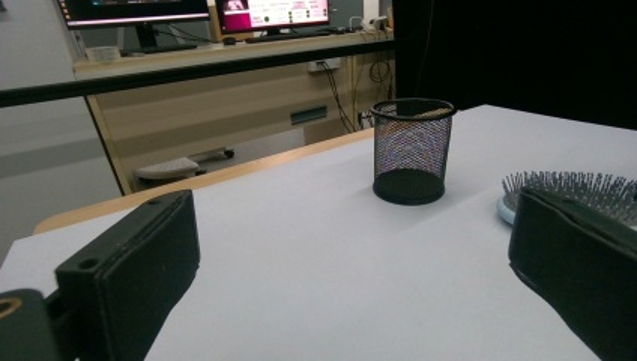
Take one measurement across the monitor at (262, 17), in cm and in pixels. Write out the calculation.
True size ~ 60.4 cm
Edge pixels: (218, 17), (328, 17)
Apparent size = 328 - 218 = 110 px
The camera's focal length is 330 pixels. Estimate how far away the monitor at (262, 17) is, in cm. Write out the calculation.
Depth = focal length * true size / apparent size = 330 * 60.4 / 110 = 181.2 cm
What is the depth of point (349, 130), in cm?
186.1
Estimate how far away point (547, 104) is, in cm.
129.8
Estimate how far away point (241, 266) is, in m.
0.287
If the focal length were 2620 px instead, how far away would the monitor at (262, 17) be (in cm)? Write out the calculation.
Depth = focal length * true size / apparent size = 2620 * 60.4 / 110 = 1438.6 cm
